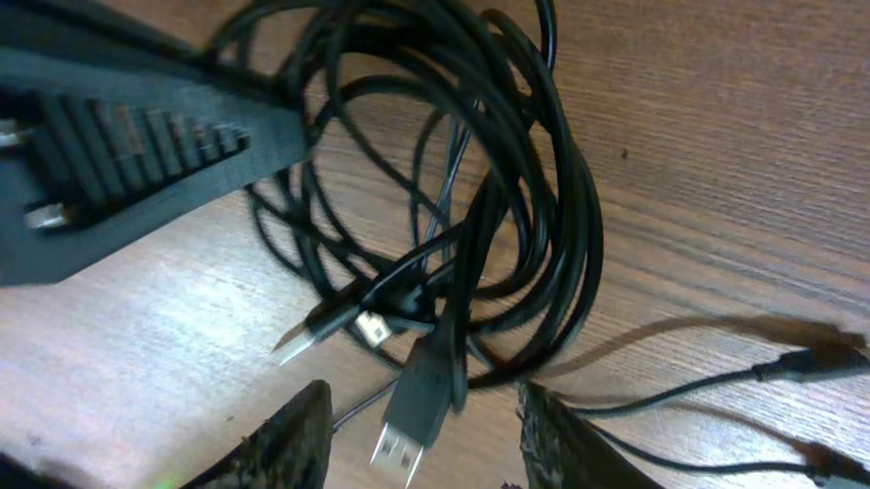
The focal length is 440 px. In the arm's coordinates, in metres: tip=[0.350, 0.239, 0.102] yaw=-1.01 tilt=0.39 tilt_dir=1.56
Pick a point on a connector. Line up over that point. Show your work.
Connector: pixel (829, 361)
Where the gripper would land: (463, 351)
Offset right in the image ≈ 0.116 m
Offset up in the image ≈ -0.020 m
Image right, in the arm's axes = (cos(yaw), sin(yaw)) = (cos(-1.01), sin(-1.01)) = (0.532, -0.847)
Image up, in the arm's axes = (-sin(yaw), cos(yaw)) = (0.847, 0.532)
Move = offset right × image right + offset up × image up = 0.116 × (0.532, -0.847) + (-0.020) × (0.847, 0.532) = (0.045, -0.109) m
Goal = tip + move = (0.350, 0.239) + (0.045, -0.109) = (0.395, 0.130) m
Length of the move = √(0.045² + (-0.109)²) = 0.118 m
Already lined up (within 0.02 m)? 0.118 ≥ 0.02, so no
